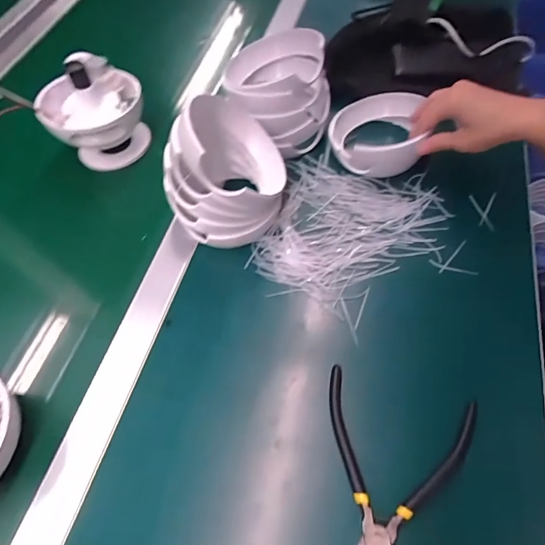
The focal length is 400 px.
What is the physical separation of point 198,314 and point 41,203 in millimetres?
578

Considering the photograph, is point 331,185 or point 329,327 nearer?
point 329,327

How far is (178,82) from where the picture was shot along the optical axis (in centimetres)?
100.4

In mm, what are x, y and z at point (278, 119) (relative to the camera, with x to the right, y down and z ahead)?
(8, -172, 452)

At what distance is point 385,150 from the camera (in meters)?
0.42

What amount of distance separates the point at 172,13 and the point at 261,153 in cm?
66.3

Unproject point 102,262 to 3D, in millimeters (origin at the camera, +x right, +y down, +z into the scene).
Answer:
(-393, -24, 956)

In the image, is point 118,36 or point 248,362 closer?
point 248,362

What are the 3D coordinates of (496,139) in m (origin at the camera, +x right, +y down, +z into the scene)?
(0.216, -0.128, 0.376)

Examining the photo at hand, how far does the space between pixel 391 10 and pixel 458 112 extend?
0.33 meters

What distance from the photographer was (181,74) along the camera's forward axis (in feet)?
3.25

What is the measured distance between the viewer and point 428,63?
542mm

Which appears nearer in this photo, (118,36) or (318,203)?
(318,203)

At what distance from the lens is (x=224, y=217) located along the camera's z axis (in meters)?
0.39

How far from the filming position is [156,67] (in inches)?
38.09

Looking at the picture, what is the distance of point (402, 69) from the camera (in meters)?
0.54

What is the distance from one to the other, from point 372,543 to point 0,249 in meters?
0.83

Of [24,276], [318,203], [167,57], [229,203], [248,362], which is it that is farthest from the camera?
[167,57]

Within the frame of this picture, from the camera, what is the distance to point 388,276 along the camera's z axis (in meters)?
0.40

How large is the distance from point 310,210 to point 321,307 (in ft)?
0.41

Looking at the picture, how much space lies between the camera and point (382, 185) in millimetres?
463

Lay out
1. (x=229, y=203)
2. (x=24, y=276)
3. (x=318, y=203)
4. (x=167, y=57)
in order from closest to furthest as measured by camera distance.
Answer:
(x=229, y=203) < (x=318, y=203) < (x=24, y=276) < (x=167, y=57)

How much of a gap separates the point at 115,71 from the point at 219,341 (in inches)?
14.29
